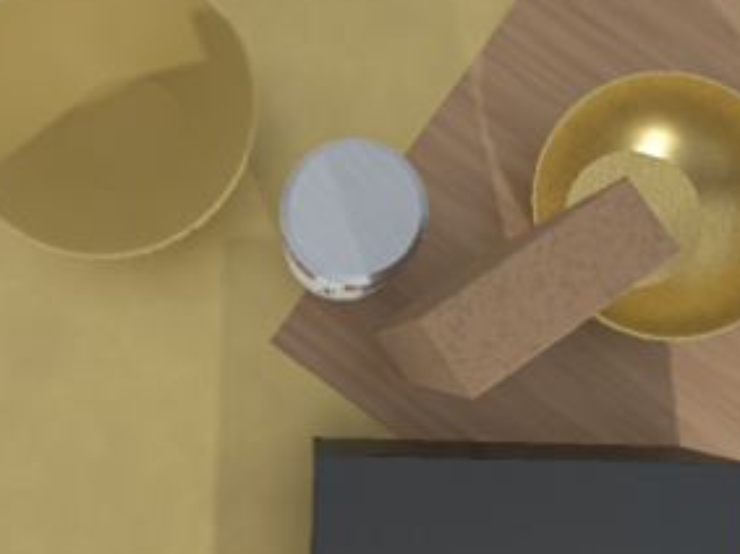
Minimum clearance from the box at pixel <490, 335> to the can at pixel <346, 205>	0.7 inches
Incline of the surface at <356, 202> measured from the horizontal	0°
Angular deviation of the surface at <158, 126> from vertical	90°
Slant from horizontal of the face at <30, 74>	50°
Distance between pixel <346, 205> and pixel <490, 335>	5.0 inches
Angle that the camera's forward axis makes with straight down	6°
